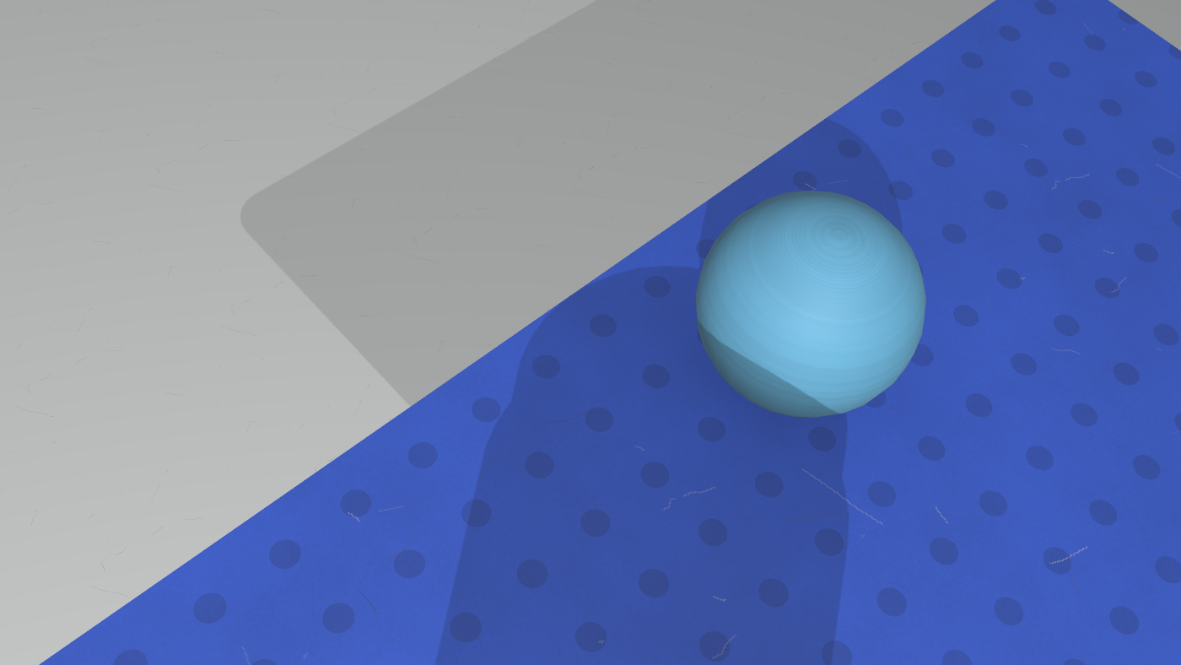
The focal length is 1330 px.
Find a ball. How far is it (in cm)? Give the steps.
Pixel: (811, 304)
Opposite edges: (696, 304), (924, 304)
Size in pixels = 924 - 696 = 228 px
Actual size ~ 5.4 cm
Depth = focal length * actual size / size in pixels = 1330 * 5.4 / 228 = 31.5 cm
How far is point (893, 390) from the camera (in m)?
0.356
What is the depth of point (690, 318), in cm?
36.2
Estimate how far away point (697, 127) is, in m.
1.332
